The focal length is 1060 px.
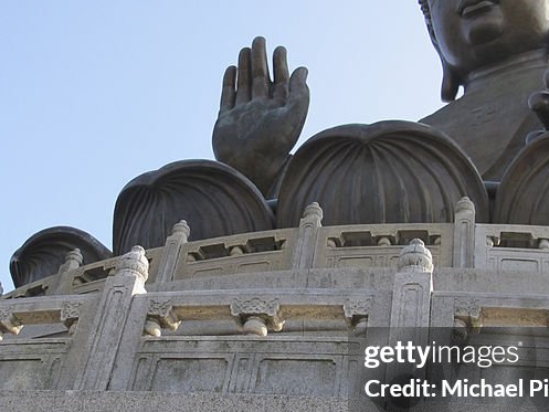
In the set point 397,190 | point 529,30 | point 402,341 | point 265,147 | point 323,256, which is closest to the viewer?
point 402,341

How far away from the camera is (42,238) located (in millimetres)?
9879

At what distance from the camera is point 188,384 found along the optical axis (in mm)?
4510

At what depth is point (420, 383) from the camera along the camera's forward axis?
4.20 metres

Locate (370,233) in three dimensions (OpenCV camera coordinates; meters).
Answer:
(0.66, 0.19, 7.34)

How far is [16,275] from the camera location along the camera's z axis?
10319 millimetres

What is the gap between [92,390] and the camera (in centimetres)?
418

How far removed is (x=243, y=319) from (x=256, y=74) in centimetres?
643

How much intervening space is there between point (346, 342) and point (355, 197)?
4.18m

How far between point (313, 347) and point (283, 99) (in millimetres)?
6124

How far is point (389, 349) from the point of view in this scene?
14.2 feet

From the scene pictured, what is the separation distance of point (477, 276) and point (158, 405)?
2.82 m

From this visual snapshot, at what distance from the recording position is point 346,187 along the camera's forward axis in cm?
873

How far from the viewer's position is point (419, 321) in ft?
14.3

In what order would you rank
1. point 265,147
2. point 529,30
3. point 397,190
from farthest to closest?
point 529,30 → point 265,147 → point 397,190

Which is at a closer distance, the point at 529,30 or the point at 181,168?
the point at 181,168

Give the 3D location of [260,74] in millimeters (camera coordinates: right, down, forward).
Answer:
(-147, -1330, 10767)

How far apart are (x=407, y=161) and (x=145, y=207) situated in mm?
2413

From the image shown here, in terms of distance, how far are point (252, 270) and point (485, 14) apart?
7.29 metres

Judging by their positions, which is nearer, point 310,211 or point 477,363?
point 477,363

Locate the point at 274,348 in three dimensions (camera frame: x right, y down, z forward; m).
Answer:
(0.00, 0.62, 4.62)

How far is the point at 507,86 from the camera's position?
43.1ft

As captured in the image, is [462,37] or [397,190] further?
[462,37]
